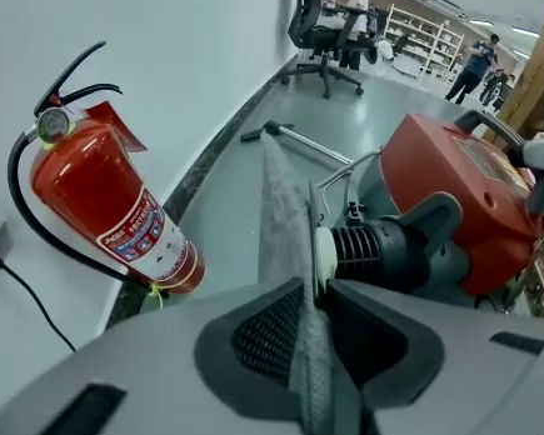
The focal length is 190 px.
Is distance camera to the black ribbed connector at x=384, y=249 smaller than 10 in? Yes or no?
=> Yes
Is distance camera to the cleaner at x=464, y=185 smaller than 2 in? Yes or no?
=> No
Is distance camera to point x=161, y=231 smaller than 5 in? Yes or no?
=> No
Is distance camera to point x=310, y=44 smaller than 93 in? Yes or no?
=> Yes
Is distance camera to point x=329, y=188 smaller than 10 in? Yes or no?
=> No
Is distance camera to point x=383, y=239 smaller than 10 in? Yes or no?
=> Yes
